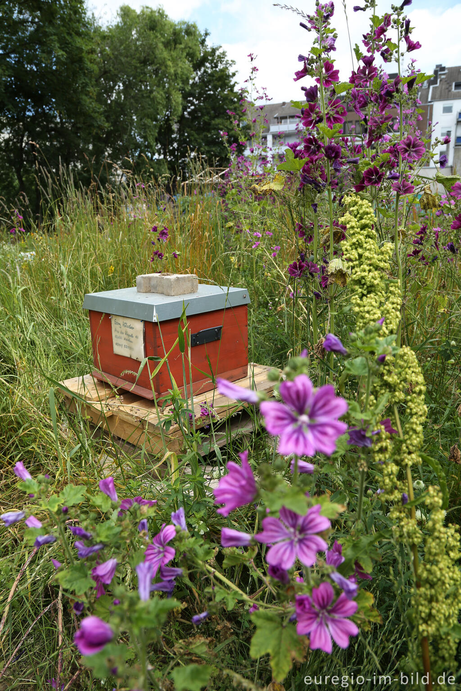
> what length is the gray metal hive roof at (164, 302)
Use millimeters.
604 mm
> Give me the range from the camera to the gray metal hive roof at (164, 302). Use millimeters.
1791 mm
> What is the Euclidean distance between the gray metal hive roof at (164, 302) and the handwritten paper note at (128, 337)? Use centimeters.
23.2 cm
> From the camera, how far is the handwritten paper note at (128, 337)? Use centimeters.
192.4 cm
